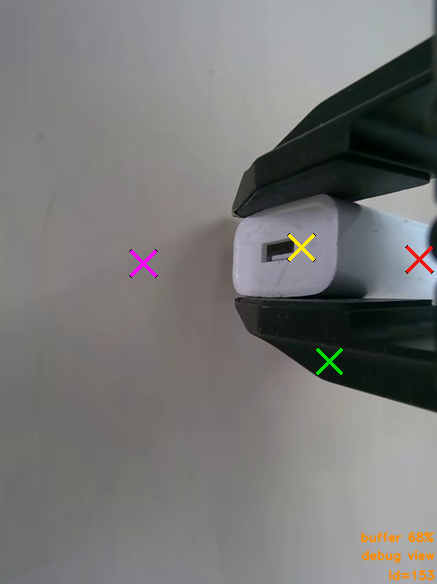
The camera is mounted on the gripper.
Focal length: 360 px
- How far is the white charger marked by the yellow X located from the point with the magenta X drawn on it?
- I get 3.9cm.
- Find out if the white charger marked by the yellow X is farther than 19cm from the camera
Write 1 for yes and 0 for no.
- 0
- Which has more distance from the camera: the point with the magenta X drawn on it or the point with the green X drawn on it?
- Looks like the point with the magenta X drawn on it.
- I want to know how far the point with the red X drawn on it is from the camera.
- About 9.2cm.
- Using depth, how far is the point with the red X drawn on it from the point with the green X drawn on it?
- Around 4.6cm, point to point.
